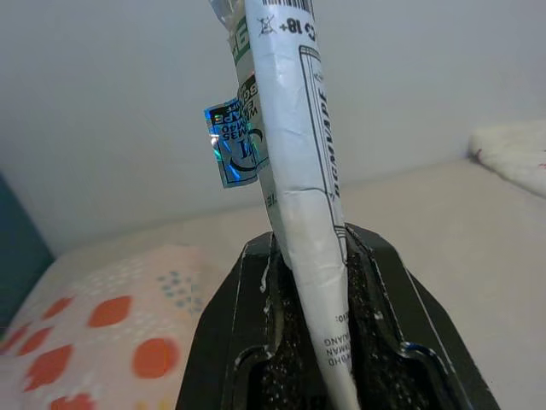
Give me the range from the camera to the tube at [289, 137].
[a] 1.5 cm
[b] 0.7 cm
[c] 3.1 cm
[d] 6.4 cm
d
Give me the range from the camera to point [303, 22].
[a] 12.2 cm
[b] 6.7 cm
b
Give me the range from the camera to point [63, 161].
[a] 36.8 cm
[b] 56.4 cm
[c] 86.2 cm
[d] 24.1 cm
c
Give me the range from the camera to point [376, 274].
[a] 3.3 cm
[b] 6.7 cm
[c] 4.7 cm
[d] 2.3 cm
b
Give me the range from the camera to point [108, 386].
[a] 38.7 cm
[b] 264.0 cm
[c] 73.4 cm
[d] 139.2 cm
a
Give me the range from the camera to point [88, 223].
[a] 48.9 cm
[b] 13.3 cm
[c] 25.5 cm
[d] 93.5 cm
d
